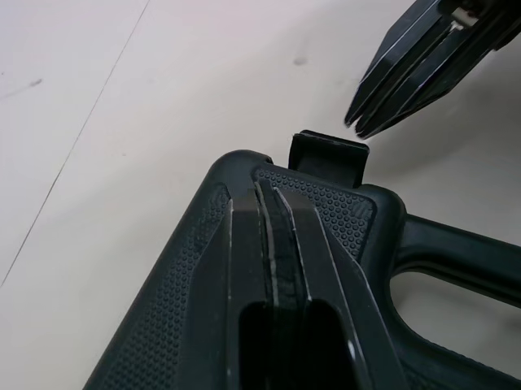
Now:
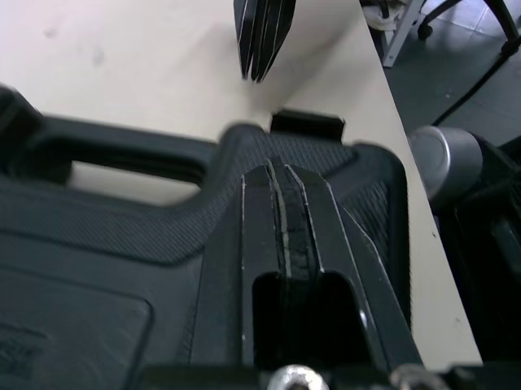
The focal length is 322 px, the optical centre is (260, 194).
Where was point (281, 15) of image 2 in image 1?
moved
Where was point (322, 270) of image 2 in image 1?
on the gripper
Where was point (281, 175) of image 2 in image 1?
on the gripper
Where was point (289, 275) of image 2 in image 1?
on the gripper
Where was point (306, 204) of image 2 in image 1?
on the gripper
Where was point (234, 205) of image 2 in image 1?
on the gripper
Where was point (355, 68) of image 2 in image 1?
out of view
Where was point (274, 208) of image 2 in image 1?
on the gripper
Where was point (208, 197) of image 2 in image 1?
moved
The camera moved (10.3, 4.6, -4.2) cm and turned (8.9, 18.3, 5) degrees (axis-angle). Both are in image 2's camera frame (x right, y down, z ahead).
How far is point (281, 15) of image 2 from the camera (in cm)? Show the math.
Match in image 1: it moved, so can't triangulate
Depth by eye ~ 18.8 cm
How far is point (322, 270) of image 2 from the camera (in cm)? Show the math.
Match in image 1: it moves with the camera, so can't triangulate
Depth by eye ~ 5.6 cm
